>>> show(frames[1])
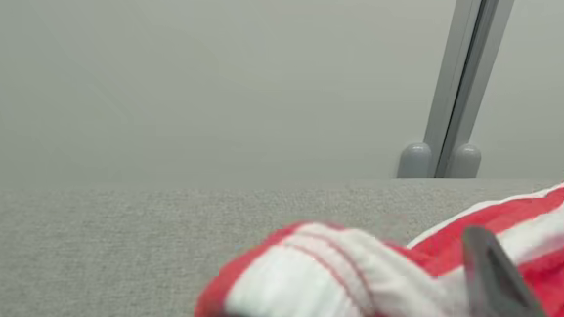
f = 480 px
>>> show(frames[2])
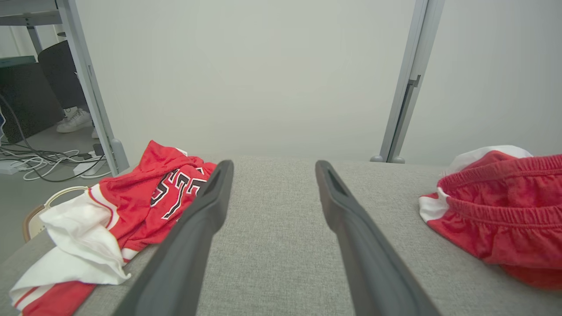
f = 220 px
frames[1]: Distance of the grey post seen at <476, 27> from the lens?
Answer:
50 centimetres
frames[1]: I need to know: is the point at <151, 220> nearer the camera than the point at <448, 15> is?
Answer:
Yes
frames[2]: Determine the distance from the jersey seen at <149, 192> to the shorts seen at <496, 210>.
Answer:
38 centimetres
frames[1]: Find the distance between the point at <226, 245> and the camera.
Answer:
22 centimetres
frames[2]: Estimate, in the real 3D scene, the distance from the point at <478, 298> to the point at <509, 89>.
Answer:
69 centimetres
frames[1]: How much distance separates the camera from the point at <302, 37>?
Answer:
50 centimetres
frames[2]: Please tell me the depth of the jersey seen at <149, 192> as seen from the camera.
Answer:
26 centimetres
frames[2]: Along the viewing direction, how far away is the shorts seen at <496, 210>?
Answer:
20 centimetres
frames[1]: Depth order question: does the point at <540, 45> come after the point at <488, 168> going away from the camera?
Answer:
No
